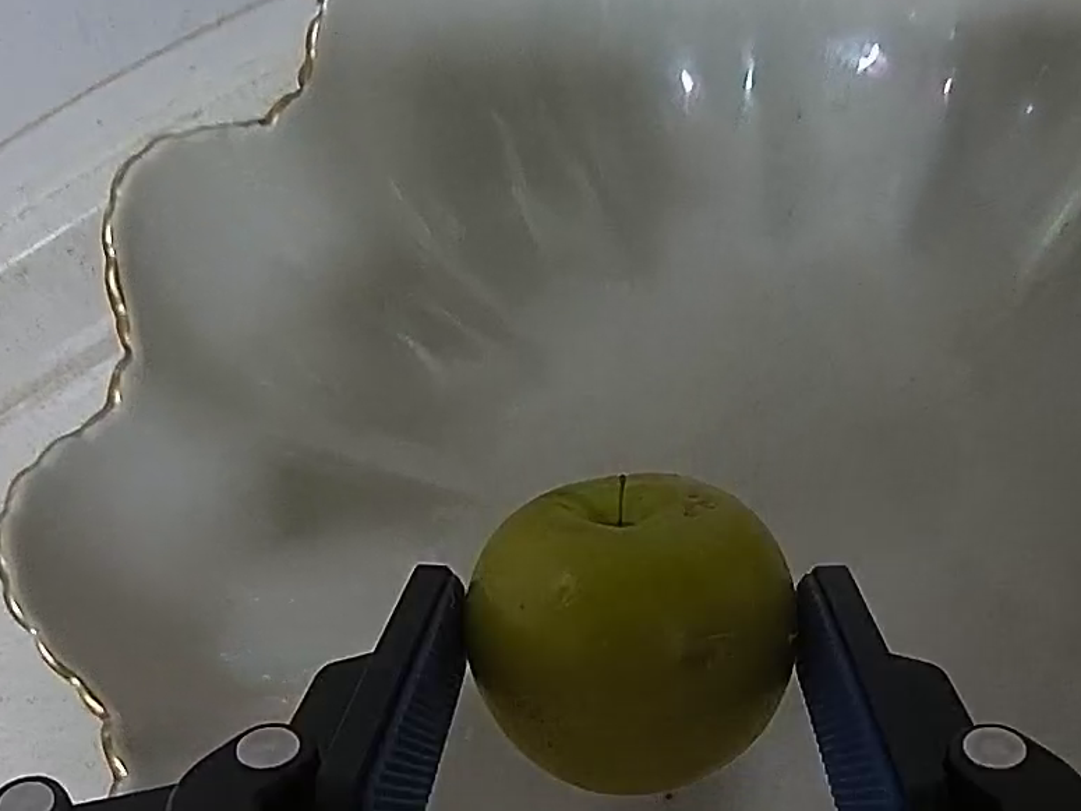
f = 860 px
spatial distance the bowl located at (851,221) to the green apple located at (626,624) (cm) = 13.5
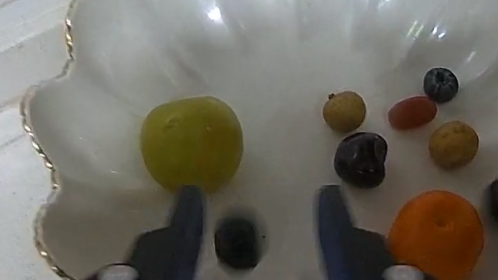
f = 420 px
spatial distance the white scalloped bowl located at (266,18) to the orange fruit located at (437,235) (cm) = 16.9
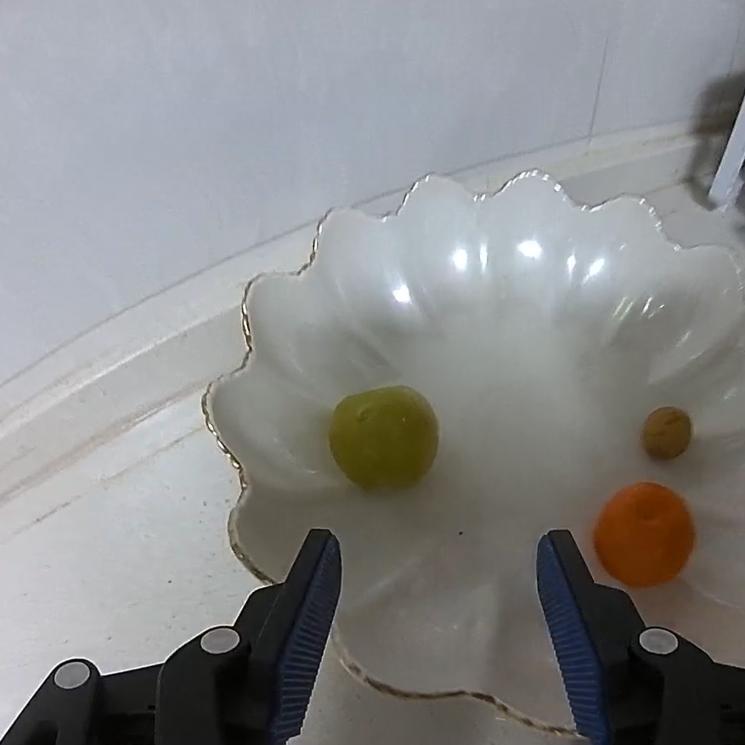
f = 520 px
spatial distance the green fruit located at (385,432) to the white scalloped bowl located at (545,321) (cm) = 13.8
